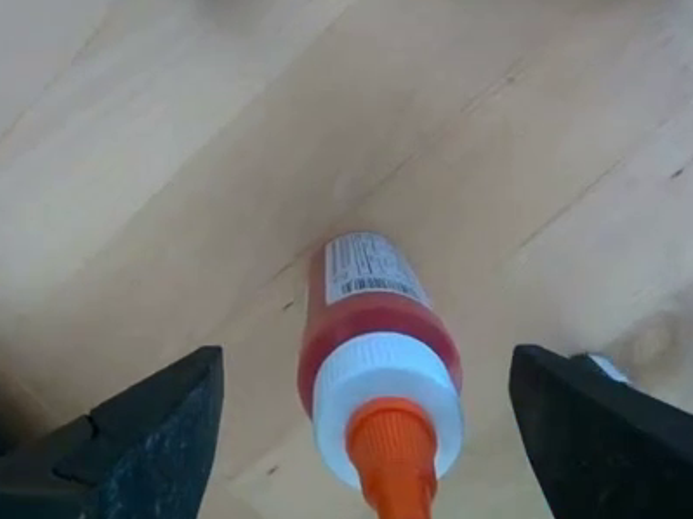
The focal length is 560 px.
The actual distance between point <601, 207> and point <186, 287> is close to 14 centimetres.
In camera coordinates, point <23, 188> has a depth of 17 centimetres.
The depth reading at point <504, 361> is 20 centimetres.
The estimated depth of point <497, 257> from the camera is 19 centimetres.
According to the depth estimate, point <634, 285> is 19 centimetres from the camera.
